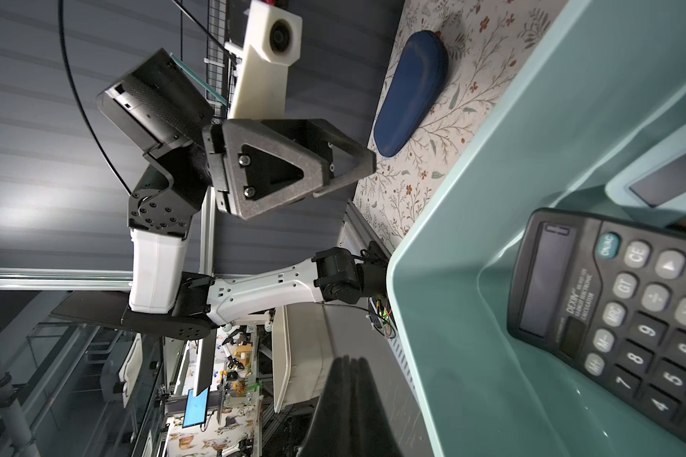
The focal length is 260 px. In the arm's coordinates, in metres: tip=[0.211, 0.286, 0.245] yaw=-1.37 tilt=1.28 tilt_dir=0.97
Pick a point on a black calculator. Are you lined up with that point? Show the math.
Black calculator: pixel (633, 317)
Going straight down, the gripper lands at: (636, 345)
Offset right in the picture ≈ 0.006 m
Offset up in the picture ≈ 0.017 m
Picture right, in the arm's axes = (cos(yaw), sin(yaw)) = (cos(-1.37), sin(-1.37)) = (0.199, -0.980)
Picture up, in the arm's axes = (-sin(yaw), cos(yaw)) = (0.980, 0.199)
Move = offset right · picture right + offset up · picture up = 0.006 · (0.199, -0.980) + 0.017 · (0.980, 0.199) = (0.018, -0.002) m
New position = tip + move = (0.211, 0.286) + (0.018, -0.002) = (0.229, 0.284) m
Distance to move = √(0.018² + (-0.002)²) = 0.018 m
Lined up (within 0.02 m)? 0.018 < 0.02, so yes
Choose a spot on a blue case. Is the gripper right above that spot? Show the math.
Blue case: pixel (410, 90)
Going straight down, the gripper lands at: (636, 345)
Offset right in the picture ≈ -0.192 m
Offset up in the picture ≈ 0.349 m
Picture right, in the arm's axes = (cos(yaw), sin(yaw)) = (cos(-1.37), sin(-1.37)) = (0.199, -0.980)
Picture up, in the arm's axes = (-sin(yaw), cos(yaw)) = (0.980, 0.199)
Move = offset right · picture right + offset up · picture up = -0.192 · (0.199, -0.980) + 0.349 · (0.980, 0.199) = (0.304, 0.258) m
New position = tip + move = (0.211, 0.286) + (0.304, 0.258) = (0.515, 0.544) m
Distance to move = √(0.304² + 0.258²) = 0.399 m
Lined up (within 0.02 m)? 0.399 ≥ 0.02, so no
